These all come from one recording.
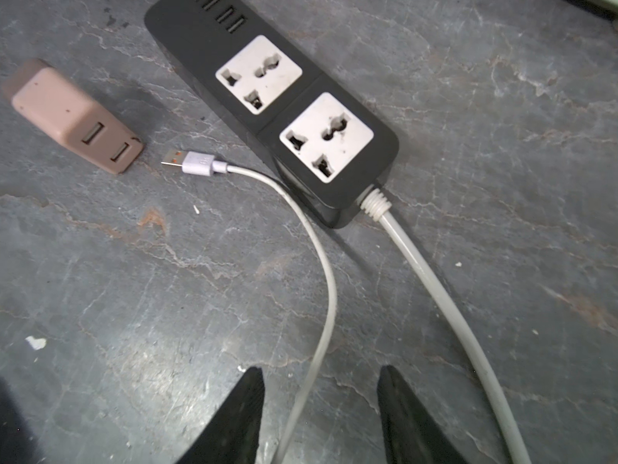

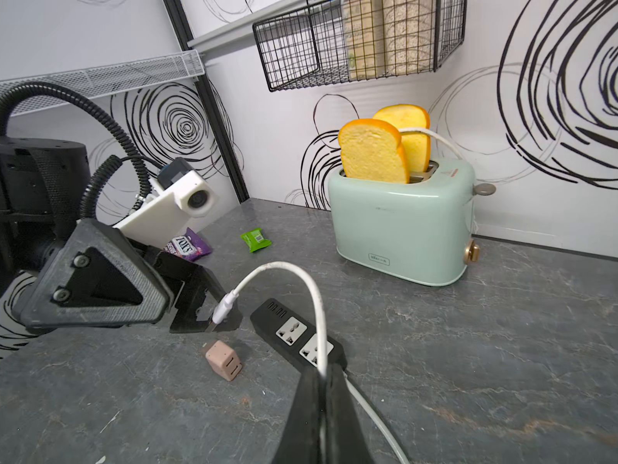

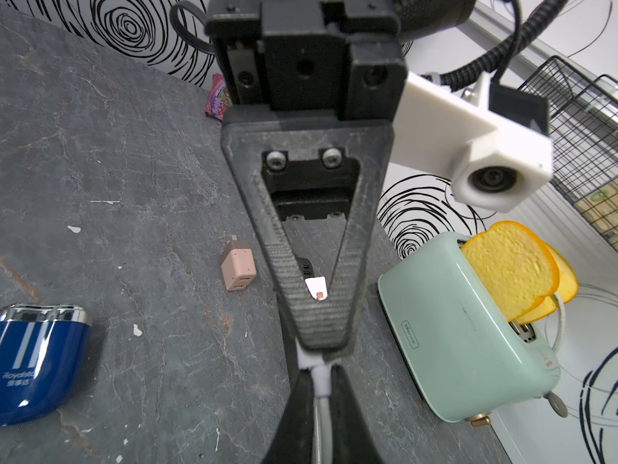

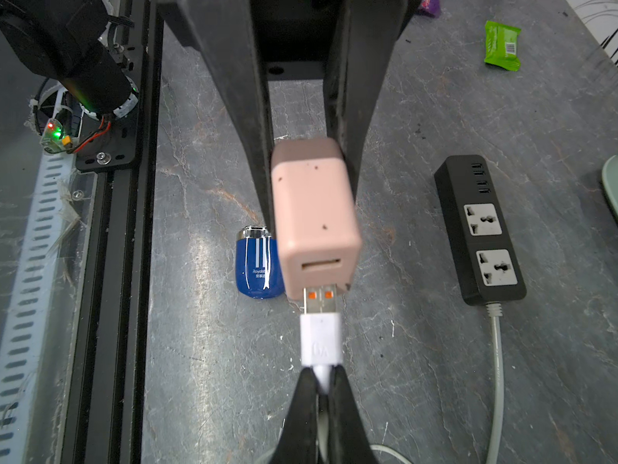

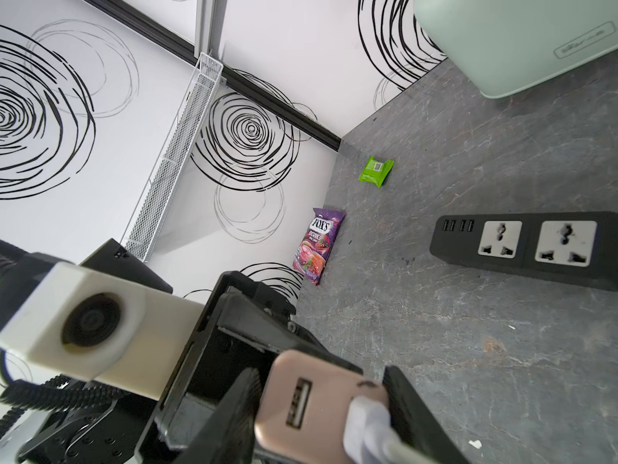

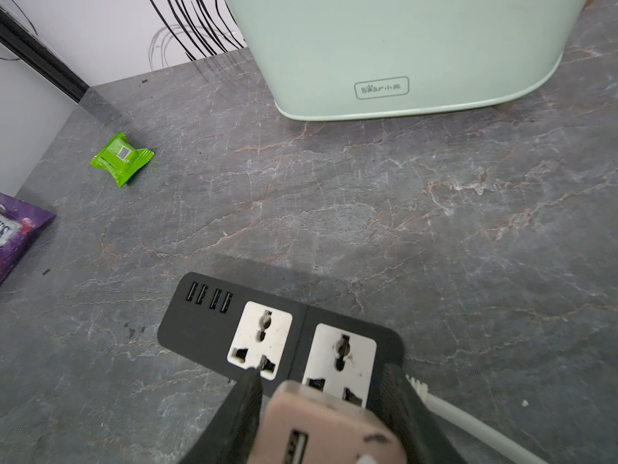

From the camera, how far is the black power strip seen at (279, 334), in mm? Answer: 151
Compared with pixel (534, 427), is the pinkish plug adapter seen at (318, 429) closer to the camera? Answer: yes
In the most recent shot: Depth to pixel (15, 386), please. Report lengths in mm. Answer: 250
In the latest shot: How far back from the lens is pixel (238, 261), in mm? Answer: 220
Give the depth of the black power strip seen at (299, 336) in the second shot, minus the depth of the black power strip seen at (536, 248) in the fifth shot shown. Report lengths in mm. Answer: 147
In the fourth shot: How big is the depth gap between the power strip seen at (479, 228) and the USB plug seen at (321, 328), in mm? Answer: 179
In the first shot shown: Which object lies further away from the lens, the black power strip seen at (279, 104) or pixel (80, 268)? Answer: pixel (80, 268)
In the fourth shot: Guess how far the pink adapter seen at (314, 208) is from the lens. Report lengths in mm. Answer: 78
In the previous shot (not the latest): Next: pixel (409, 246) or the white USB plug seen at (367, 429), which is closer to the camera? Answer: white USB plug seen at (367, 429)
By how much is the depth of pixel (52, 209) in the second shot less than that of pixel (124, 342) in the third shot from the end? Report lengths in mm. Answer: 82
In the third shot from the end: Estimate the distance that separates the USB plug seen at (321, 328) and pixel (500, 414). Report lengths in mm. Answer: 258
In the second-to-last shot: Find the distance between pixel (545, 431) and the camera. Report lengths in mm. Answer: 193
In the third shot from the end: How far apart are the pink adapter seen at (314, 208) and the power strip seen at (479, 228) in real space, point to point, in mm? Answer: 262
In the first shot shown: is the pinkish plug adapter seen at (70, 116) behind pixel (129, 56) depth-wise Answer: no
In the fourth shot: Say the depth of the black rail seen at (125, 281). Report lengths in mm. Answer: 291
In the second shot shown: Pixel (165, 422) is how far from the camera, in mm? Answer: 341
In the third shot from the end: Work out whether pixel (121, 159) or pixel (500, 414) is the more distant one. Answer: pixel (121, 159)
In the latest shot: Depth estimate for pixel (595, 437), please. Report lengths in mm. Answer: 111
